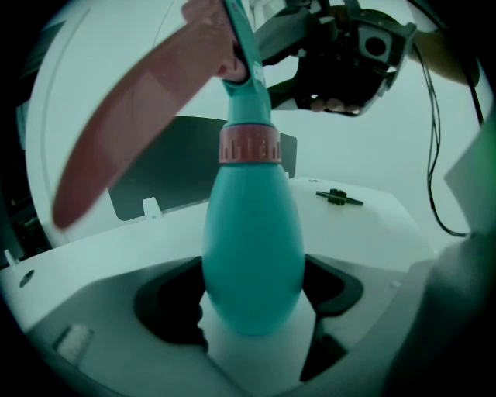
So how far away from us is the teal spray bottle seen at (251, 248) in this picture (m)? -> Approximately 0.065 metres.
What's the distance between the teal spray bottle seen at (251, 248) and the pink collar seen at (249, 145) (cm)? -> Close to 6.3 centimetres.
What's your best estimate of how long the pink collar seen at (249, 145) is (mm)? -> around 44 millimetres
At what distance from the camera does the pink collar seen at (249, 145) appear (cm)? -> 7.1 centimetres.
